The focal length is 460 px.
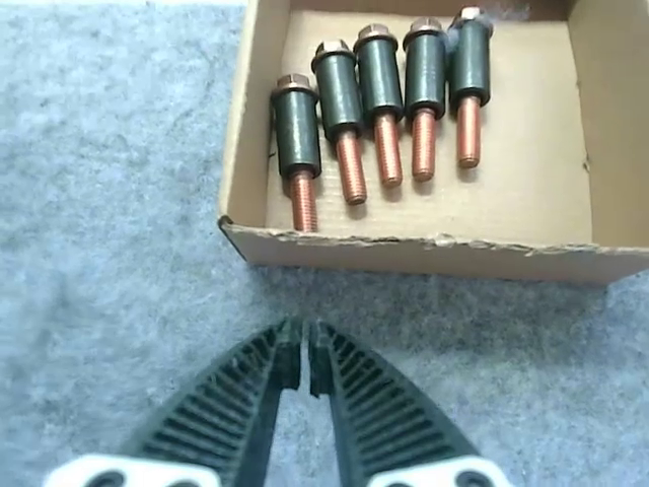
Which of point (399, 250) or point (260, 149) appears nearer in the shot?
point (399, 250)

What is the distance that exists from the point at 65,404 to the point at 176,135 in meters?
0.12

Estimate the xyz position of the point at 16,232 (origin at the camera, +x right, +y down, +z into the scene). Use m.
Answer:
(-0.134, -0.005, 0.193)

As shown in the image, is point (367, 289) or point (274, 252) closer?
point (274, 252)

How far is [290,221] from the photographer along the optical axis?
0.19 m

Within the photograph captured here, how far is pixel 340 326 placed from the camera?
18.2 cm

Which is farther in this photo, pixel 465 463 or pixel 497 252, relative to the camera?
pixel 497 252

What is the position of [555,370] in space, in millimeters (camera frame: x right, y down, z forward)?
(84, 49, 177)

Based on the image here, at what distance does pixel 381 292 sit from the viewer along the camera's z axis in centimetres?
18.6

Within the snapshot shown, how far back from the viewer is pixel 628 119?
6.90 inches

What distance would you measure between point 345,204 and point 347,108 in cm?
4.0

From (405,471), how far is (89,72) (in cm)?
22.4

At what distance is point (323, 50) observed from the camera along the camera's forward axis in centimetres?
19.7

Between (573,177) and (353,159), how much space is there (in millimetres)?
97

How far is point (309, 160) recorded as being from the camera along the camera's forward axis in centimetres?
18.5

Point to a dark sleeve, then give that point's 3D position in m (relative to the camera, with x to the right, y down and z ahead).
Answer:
(380, 76), at (0.019, -0.071, 0.195)

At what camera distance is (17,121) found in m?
0.21

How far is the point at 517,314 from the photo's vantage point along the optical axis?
0.18m
